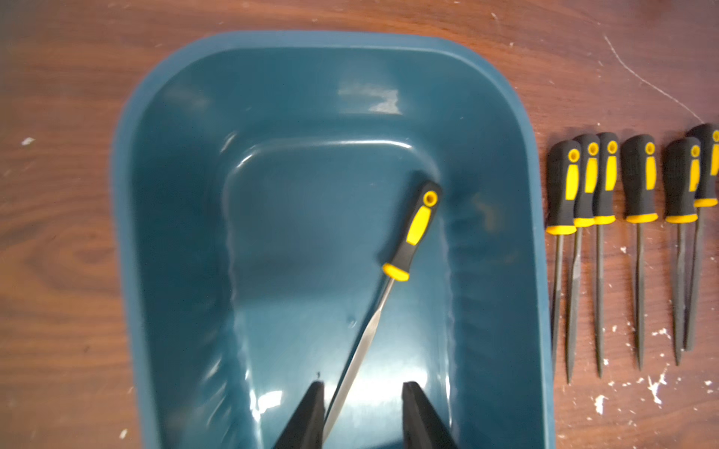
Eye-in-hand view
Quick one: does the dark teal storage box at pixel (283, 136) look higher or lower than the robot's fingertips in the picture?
The dark teal storage box at pixel (283, 136) is higher in the picture.
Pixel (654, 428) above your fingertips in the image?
No.
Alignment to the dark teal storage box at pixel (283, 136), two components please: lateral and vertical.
4.5 cm left and 7.3 cm up in the tool frame.
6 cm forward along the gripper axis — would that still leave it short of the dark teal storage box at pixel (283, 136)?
Yes.
